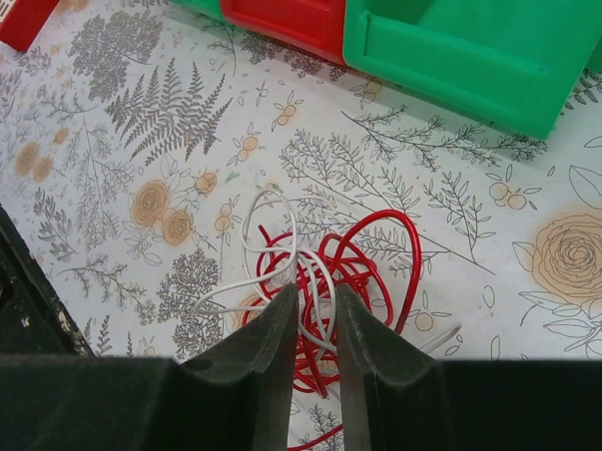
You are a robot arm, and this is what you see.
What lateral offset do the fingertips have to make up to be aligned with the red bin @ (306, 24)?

Left 0.7 cm

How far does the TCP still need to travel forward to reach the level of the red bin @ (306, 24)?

17.1 cm

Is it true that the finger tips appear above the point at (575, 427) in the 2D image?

Yes

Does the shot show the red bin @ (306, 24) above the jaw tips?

Yes

